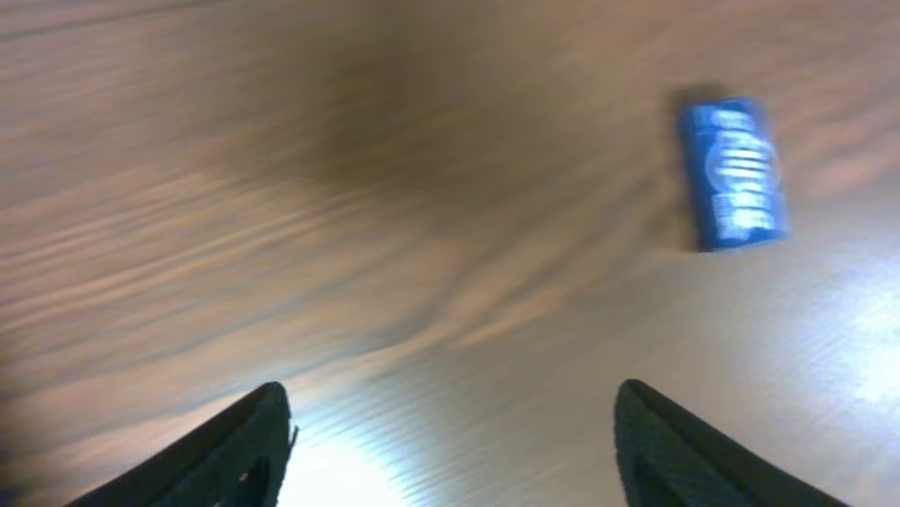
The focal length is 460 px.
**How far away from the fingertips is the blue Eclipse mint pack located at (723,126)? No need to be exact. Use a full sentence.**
Measured from the fingertips, the blue Eclipse mint pack located at (723,126) is 22cm away.

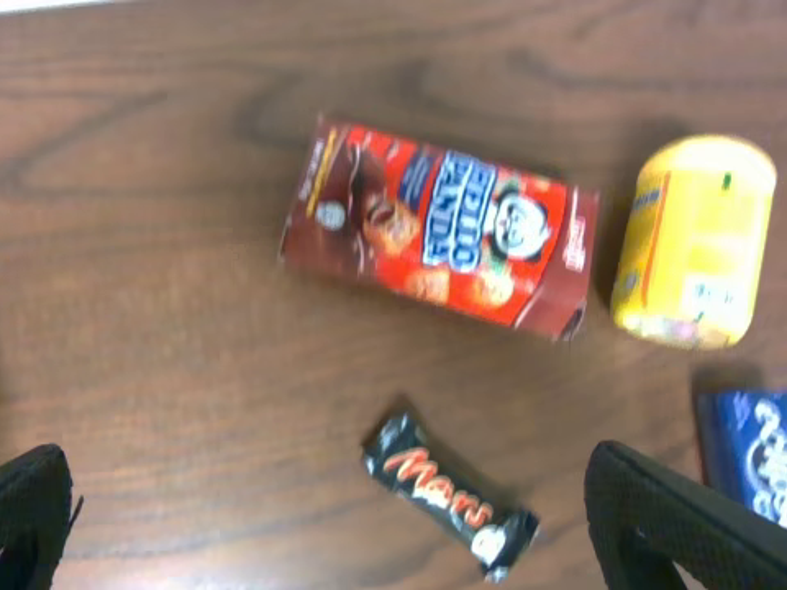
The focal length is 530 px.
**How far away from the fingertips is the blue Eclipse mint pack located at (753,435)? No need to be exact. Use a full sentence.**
Measured from the fingertips, the blue Eclipse mint pack located at (753,435) is 26cm away.

